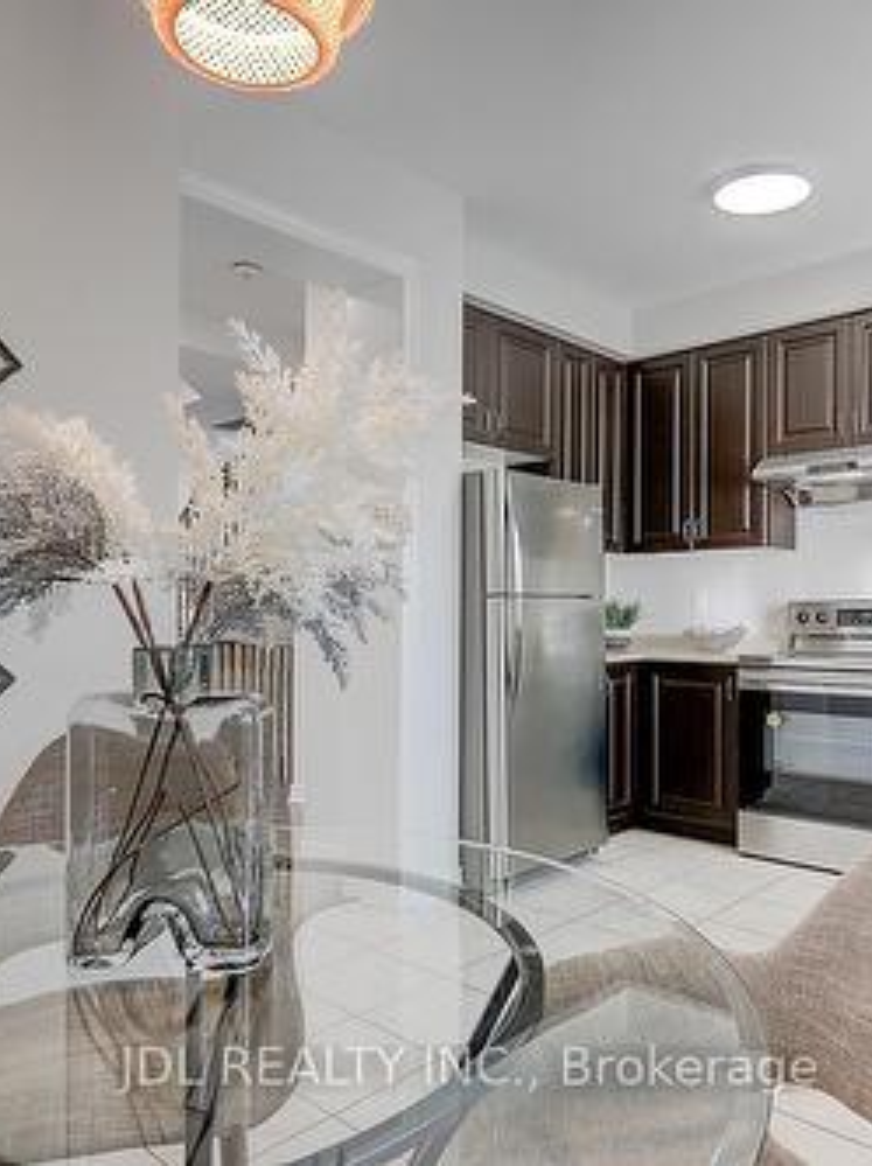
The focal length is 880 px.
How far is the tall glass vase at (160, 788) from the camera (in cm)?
103.0
